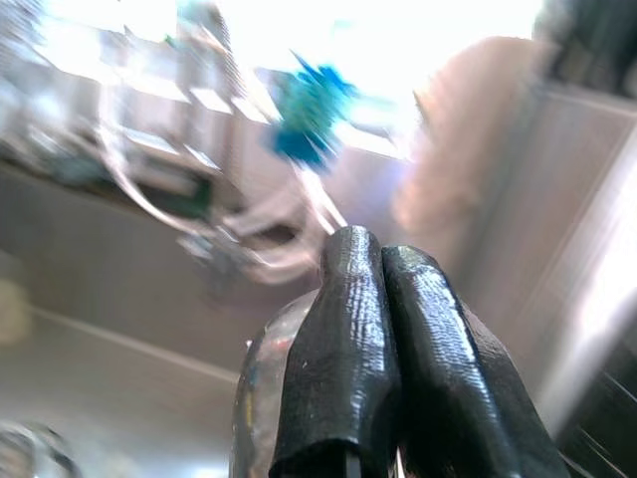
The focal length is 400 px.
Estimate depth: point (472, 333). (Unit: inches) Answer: roughly 2.5 inches
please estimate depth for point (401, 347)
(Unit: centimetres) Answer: roughly 6.4 centimetres
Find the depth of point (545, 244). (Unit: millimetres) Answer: roughly 226 millimetres
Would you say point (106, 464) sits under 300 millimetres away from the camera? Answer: nope
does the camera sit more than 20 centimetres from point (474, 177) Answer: yep
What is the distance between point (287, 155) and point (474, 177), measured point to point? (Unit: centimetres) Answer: roughly 16.0 centimetres
